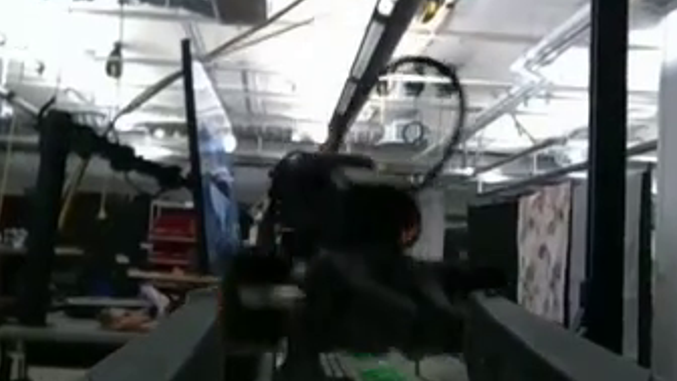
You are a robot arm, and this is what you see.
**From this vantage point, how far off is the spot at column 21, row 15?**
approx. 431.7 centimeters

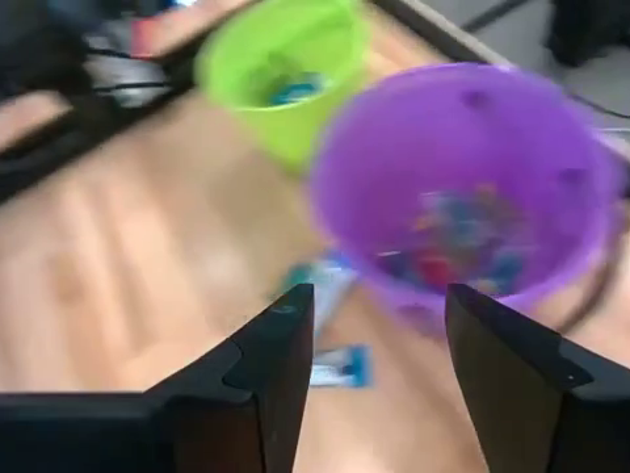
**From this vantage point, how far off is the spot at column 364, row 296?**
approx. 36.6 centimeters

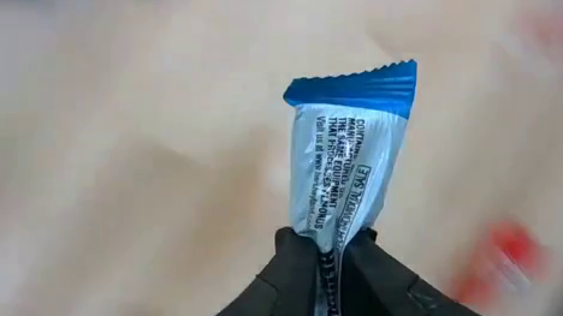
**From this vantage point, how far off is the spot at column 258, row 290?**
approx. 6.9 centimeters

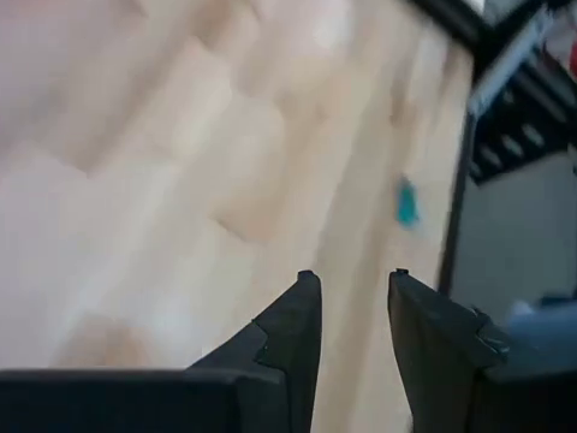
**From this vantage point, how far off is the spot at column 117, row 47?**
approx. 31.8 centimeters

